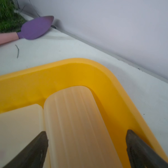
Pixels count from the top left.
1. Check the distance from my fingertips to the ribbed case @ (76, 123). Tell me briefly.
Looks like 3.8 cm.
